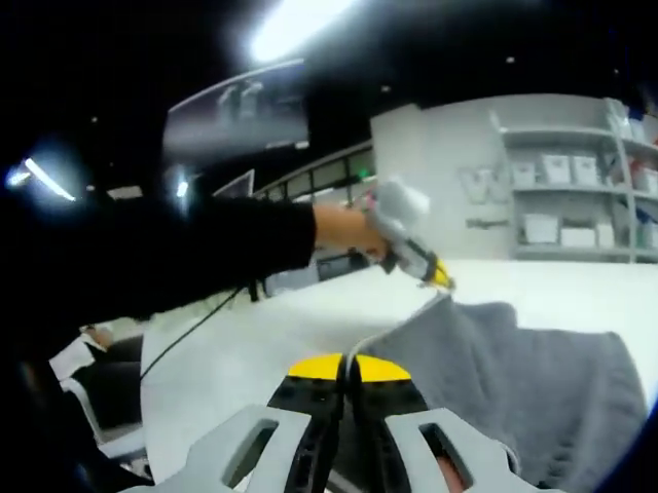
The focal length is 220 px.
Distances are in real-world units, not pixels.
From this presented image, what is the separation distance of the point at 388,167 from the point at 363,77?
127.8 cm

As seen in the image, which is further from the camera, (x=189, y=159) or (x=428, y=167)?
(x=428, y=167)

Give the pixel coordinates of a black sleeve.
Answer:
[154,262]

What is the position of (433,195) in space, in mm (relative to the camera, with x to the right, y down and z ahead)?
(1147, -772, 2525)

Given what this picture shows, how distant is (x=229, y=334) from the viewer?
372 millimetres

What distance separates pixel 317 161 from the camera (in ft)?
14.477

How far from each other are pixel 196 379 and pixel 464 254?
271.7cm

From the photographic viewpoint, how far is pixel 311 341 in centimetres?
34.9

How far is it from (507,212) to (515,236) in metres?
0.641

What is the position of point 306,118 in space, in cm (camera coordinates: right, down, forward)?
(-10.3, -40.1, 53.8)

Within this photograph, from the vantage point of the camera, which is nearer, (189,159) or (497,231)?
(189,159)

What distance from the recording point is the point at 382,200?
276 millimetres

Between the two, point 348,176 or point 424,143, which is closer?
point 424,143

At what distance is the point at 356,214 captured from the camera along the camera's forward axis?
31.6cm

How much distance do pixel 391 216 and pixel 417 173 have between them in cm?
260.1

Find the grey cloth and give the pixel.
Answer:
[535, 391]

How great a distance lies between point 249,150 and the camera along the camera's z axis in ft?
1.843

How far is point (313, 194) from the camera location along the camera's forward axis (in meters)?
4.654

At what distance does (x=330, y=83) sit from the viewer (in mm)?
2081
